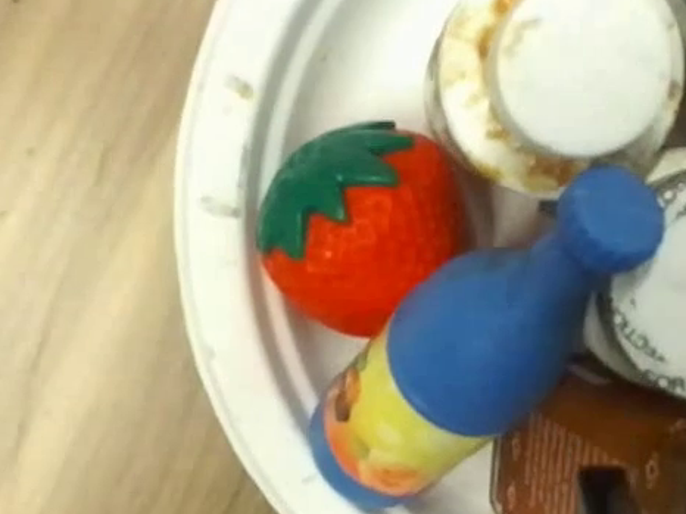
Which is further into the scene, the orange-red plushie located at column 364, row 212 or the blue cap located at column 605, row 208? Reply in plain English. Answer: Given the orange-red plushie located at column 364, row 212 and the blue cap located at column 605, row 208, the farther one from the lens is the orange-red plushie.
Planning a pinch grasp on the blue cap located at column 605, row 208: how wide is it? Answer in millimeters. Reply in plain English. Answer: The breadth of the blue cap located at column 605, row 208 is about 15 millimeters.
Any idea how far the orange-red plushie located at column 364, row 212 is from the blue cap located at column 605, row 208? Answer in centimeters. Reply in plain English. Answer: Between the orange-red plushie located at column 364, row 212 and the blue cap located at column 605, row 208, the distance is 6.9 centimeters.
